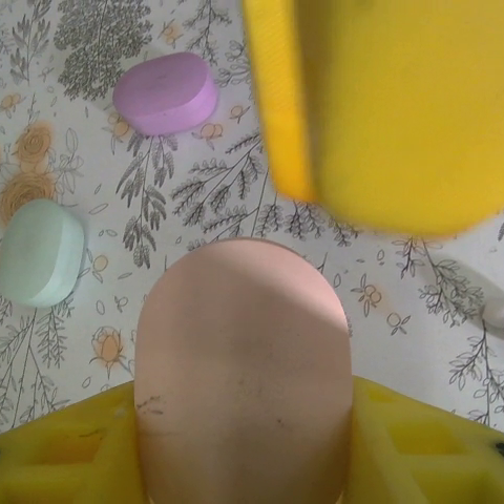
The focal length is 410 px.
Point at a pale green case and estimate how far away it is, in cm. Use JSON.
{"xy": [41, 252], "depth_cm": 21.6}
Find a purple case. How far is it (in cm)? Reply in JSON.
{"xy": [165, 93], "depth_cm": 22.5}
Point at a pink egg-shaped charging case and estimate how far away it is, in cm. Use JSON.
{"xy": [245, 357], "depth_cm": 7.3}
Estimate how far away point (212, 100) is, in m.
0.237
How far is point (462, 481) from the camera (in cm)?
5.5
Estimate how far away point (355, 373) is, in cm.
18.1
